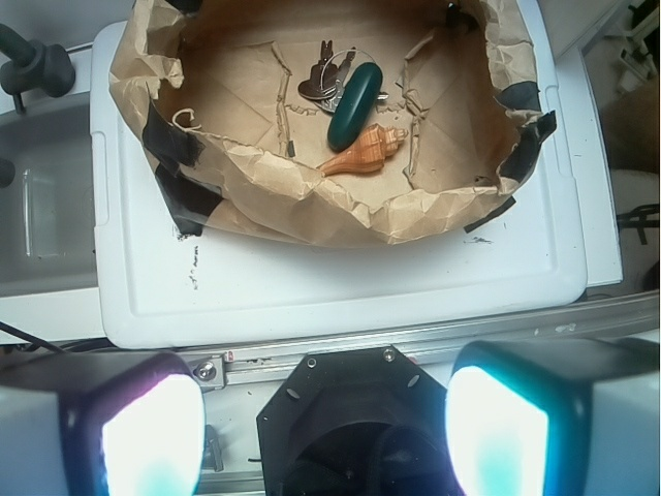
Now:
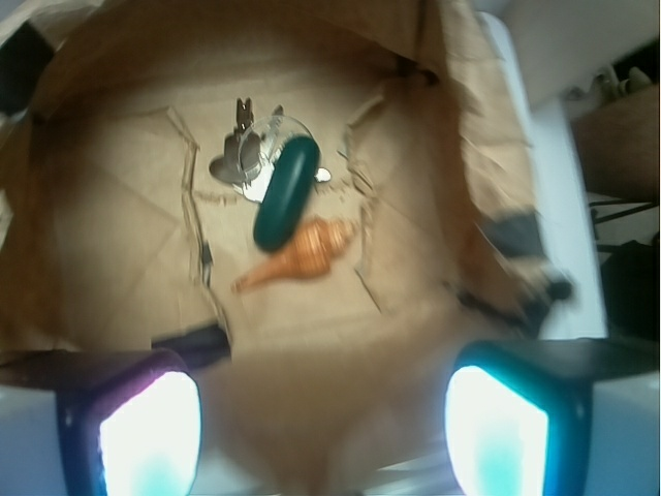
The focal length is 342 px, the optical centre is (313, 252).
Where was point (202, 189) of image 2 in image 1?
[292, 103]
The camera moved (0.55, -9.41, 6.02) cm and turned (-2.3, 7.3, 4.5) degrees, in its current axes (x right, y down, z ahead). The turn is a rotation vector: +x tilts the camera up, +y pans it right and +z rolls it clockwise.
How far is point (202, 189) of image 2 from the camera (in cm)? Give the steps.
In image 1: (292, 103)
Lens distortion: small
With the camera's turn undone = (292, 103) rotated by (2.3, -7.3, -4.5) degrees = (234, 87)
Parallax in y = 87 - 189 = -102 px
Pixels from centre = 87 - 252 = -165 px
Depth = (focal length * move down - pixels from centre * move ahead) / parallax = (342 * (-9.41) - (-165) * 6.02) / (-102) = (-3218.22 - (-993.3)) / (-102) = -2224.92 / (-102) = 21.8 cm
